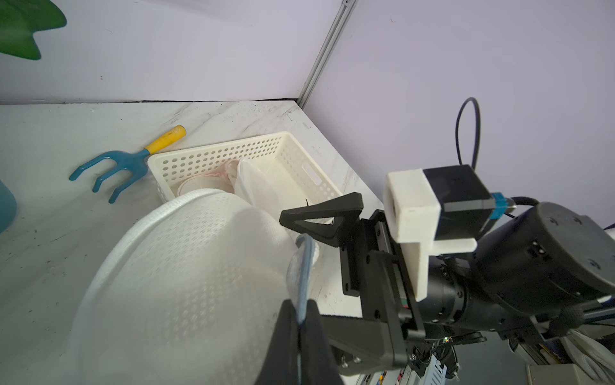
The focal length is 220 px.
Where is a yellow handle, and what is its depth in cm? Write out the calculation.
Position in the image: (176, 134)
Edge pixels: (148, 151), (184, 128)
Span in the image = √((184 − 148)² + (151 − 128)²) = 43 px
Physical span ≈ 9.2 cm
Distance from the camera = focal length × physical span / span in the image = 220 × 9.2 / 43 = 47.1 cm
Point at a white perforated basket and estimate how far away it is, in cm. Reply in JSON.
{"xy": [299, 182], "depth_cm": 59.2}
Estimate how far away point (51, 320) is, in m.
0.258
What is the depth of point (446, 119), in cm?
61.9
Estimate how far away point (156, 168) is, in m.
0.344
